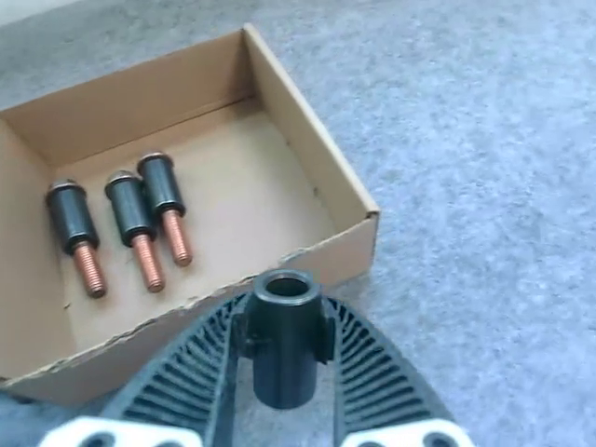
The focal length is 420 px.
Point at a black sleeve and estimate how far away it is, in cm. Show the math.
Pixel: (283, 363)
Endpoints: (287, 270), (287, 409)
Apparent size = 409 - 270 = 139 px
Physical size ~ 4.1 cm
Depth = focal length * physical size / apparent size = 420 * 4.1 / 139 = 12.4 cm
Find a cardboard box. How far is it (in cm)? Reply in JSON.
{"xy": [312, 167], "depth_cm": 22.5}
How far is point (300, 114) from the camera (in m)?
0.208
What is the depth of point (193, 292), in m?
0.211
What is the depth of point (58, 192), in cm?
22.9
